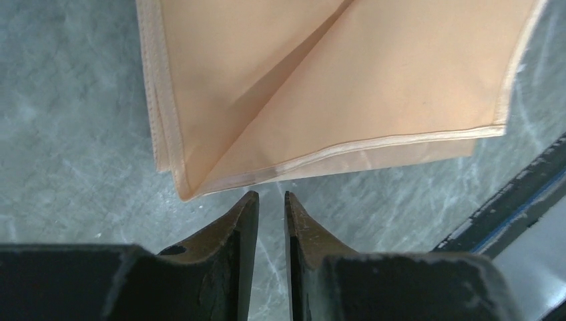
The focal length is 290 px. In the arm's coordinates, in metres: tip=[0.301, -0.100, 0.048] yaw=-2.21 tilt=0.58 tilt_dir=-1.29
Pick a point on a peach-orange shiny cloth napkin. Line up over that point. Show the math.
Peach-orange shiny cloth napkin: at (301, 88)
Where the gripper would land: (257, 176)
Error right in the image ≈ 0.032 m
Error up in the image ≈ 0.046 m
Image right, in the arm's axes = (cos(yaw), sin(yaw)) = (cos(-2.21), sin(-2.21)) = (-0.597, -0.803)
Image up, in the arm's axes = (-sin(yaw), cos(yaw)) = (0.803, -0.597)
Move = error right * image right + error up * image up = 0.032 * (-0.597, -0.803) + 0.046 * (0.803, -0.597) = (0.018, -0.053) m
New position = tip + move = (0.301, -0.100) + (0.018, -0.053) = (0.319, -0.153) m
Length of the move = sqrt(0.018^2 + (-0.053)^2) = 0.056 m
Lined up before moving (within 0.02 m)? 0.056 >= 0.02, so no
